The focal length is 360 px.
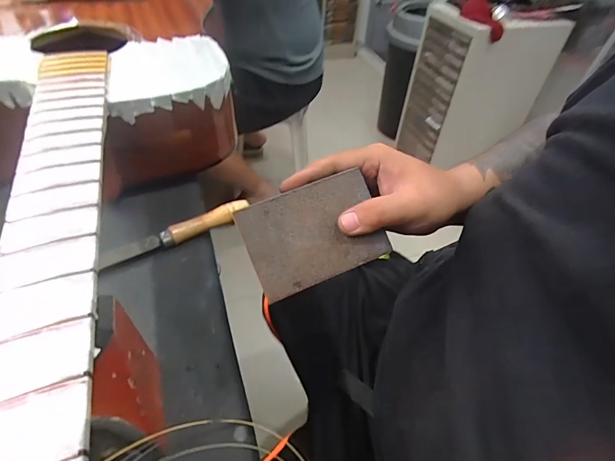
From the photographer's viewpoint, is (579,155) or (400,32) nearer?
(579,155)

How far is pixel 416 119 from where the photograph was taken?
1.412 meters

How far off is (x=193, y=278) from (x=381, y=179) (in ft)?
0.628

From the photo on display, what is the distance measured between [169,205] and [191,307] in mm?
157

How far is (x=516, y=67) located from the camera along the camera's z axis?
1.167m

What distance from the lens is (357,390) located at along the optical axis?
0.440 m

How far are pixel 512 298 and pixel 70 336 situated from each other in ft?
0.766

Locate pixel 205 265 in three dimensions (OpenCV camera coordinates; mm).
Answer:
(-97, 33, 341)

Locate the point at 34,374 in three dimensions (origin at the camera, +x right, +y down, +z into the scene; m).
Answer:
(-0.120, 0.063, 0.160)

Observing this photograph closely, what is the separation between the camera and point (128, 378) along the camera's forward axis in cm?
19.8

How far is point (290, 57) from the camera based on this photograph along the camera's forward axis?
1.046m

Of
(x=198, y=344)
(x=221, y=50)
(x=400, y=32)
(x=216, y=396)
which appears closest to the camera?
(x=216, y=396)

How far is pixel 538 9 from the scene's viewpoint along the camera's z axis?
3.717 ft

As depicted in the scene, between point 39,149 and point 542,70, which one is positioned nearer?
point 39,149

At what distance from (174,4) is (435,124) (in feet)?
3.666

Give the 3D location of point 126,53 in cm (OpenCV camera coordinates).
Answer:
(-20.9, -20.4, 41.7)

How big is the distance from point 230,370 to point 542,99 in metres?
1.526

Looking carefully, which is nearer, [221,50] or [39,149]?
[39,149]

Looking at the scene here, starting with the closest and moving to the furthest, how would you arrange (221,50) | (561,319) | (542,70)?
(561,319) → (221,50) → (542,70)

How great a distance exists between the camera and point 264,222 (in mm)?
250

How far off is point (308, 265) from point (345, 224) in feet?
0.127

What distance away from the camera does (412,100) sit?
138.6 cm

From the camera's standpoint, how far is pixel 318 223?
0.255 meters
